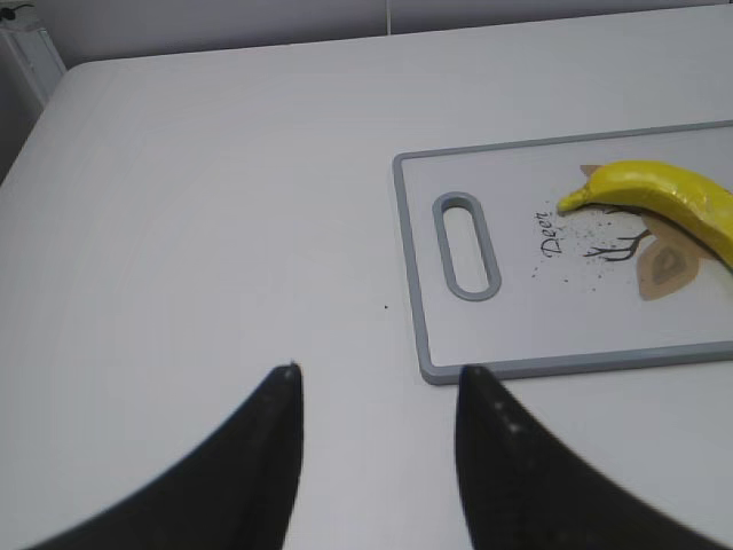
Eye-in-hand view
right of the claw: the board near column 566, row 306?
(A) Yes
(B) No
A
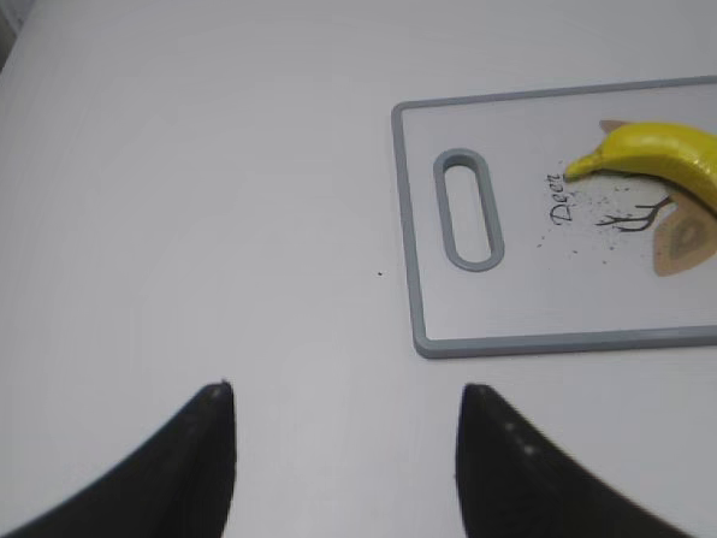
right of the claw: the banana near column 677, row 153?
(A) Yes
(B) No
A
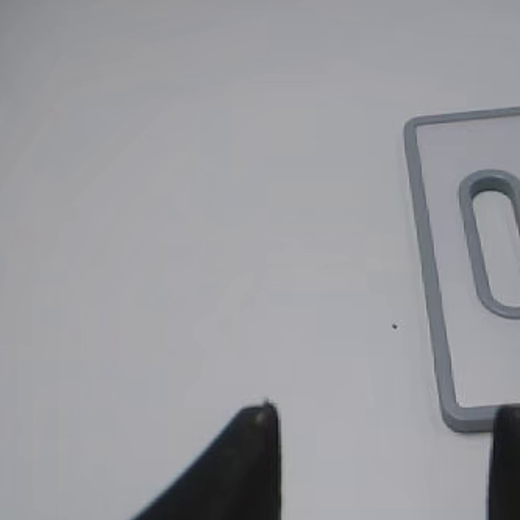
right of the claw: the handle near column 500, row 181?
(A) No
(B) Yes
B
